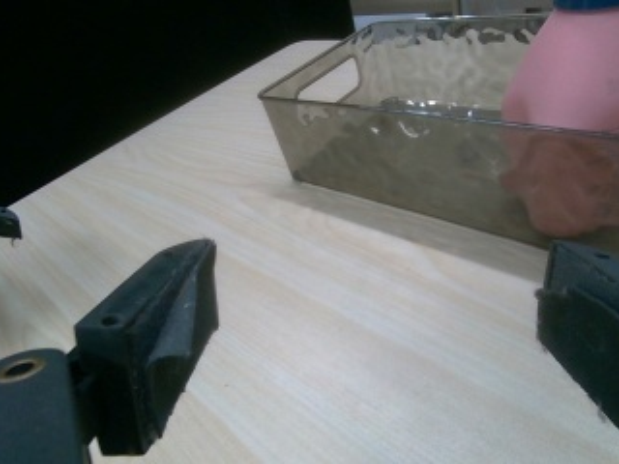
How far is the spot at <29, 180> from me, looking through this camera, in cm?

approx. 84.3 cm

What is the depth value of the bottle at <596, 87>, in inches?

approx. 6.5 in

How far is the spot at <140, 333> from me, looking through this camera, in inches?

approx. 2.7 in

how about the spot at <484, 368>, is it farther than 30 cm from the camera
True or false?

false

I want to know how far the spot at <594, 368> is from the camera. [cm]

approx. 7.6 cm

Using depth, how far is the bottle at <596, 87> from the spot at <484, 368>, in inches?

approx. 5.2 in

